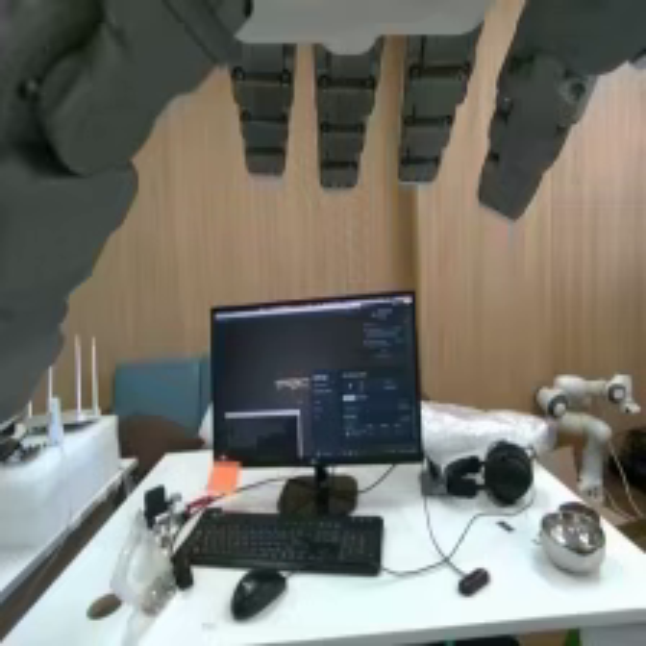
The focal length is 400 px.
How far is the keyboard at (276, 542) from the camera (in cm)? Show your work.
Actual size ~ 44.1 cm
Opposite edges: (186, 539), (382, 546)
Size in the image = sqrt((382 - 186)**2 + (546 - 539)**2) = 196 px
Depth = focal length * actual size / size in the image = 400 * 44.1 / 196 = 90.0 cm
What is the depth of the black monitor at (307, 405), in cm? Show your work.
Actual size ~ 52.5 cm
Opposite edges: (215, 409), (417, 401)
Size in the image = sqrt((417 - 215)**2 + (409 - 401)**2) = 202 px
Depth = focal length * actual size / size in the image = 400 * 52.5 / 202 = 104.0 cm
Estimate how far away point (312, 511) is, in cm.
96.4
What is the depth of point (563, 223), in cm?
266.0
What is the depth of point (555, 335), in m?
2.69
